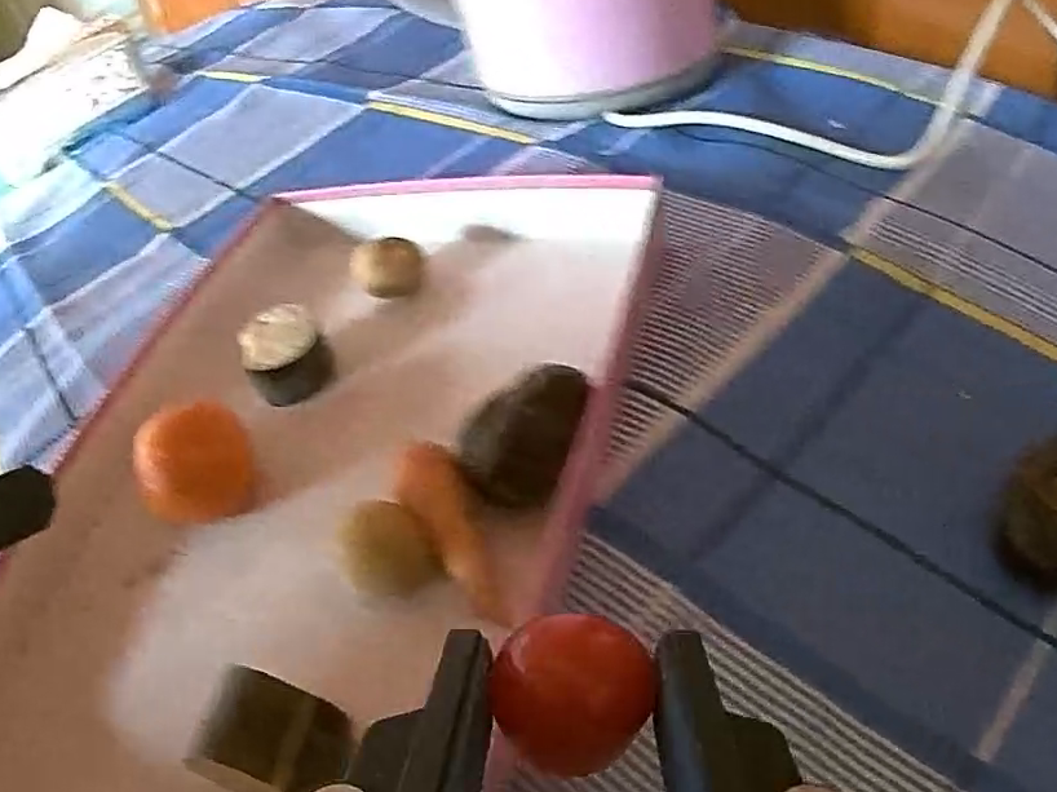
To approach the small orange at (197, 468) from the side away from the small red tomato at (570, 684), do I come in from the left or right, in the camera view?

left

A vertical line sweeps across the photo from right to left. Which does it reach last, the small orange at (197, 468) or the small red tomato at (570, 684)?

the small orange

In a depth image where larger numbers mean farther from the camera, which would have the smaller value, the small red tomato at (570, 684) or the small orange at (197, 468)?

the small red tomato

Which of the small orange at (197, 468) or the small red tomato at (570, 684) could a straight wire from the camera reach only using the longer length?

the small orange

